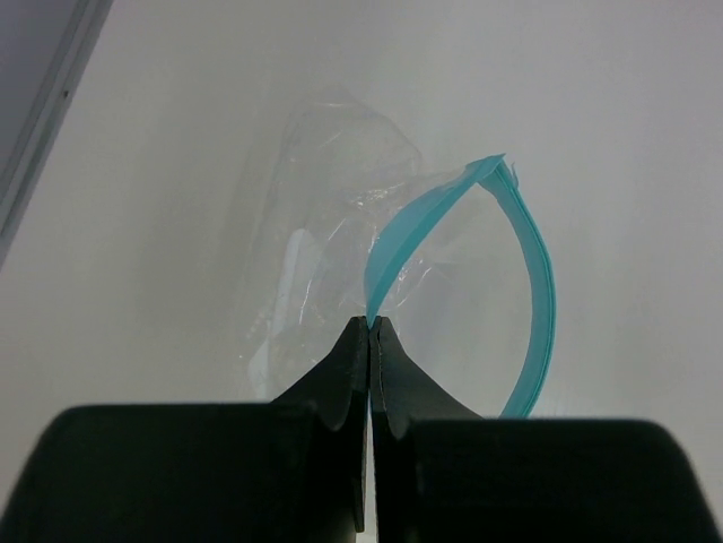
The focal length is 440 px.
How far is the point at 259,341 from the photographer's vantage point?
0.366 m

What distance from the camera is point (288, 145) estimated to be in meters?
0.401

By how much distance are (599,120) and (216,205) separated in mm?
352

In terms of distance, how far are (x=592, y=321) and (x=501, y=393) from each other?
0.317 feet

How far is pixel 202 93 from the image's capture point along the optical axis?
41.4cm

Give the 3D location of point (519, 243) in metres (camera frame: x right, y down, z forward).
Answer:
(0.129, -0.024, 0.376)

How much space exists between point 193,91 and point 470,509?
46.2 cm

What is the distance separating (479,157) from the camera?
391 mm

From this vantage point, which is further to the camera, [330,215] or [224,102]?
[224,102]

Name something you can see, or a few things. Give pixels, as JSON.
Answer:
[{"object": "clear zip-top bag", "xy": [328, 215]}, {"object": "teal-blue zip strip", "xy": [548, 294]}]

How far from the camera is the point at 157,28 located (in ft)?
1.414

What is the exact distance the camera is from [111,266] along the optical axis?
0.384 metres

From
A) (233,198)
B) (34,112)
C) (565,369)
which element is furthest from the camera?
(34,112)

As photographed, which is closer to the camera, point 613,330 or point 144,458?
point 144,458

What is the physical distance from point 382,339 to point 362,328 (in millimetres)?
12

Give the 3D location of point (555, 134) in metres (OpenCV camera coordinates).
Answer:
(0.169, -0.124, 0.394)

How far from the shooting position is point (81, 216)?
1.294 ft

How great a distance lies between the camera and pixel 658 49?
40.6 centimetres
